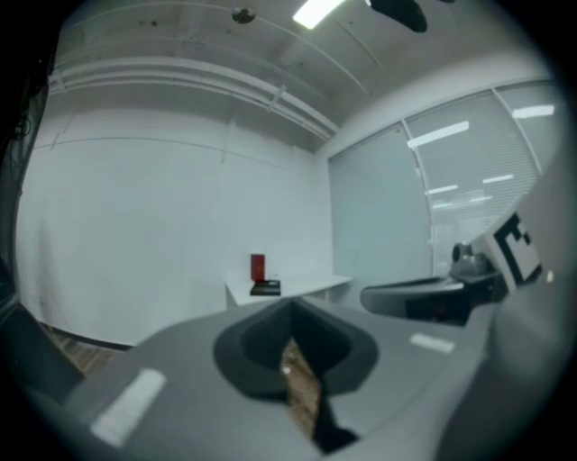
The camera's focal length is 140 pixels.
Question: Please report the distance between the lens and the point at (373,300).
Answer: roughly 11.8 centimetres

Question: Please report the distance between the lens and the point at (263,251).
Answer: roughly 147.7 centimetres

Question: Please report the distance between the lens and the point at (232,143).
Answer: roughly 136.9 centimetres

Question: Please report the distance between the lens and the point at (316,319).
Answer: roughly 7.2 centimetres

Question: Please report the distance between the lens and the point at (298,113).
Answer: roughly 148.9 centimetres

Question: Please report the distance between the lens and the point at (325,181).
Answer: roughly 184.6 centimetres

